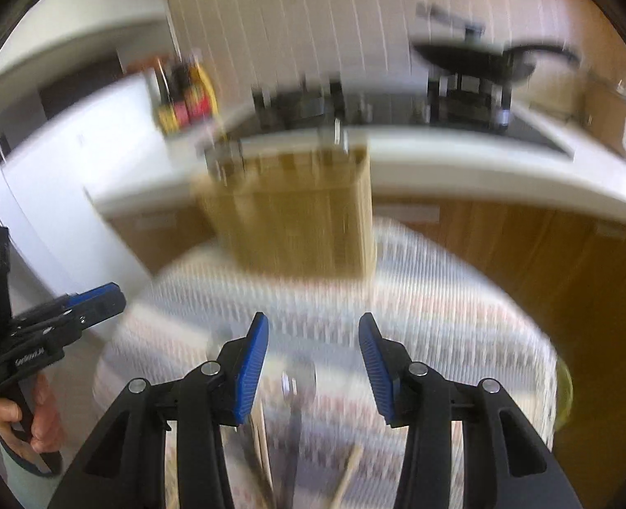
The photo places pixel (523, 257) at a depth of 35.4 cm.
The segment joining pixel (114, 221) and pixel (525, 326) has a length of 83.8 cm.
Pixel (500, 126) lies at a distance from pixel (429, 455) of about 52.8 cm.
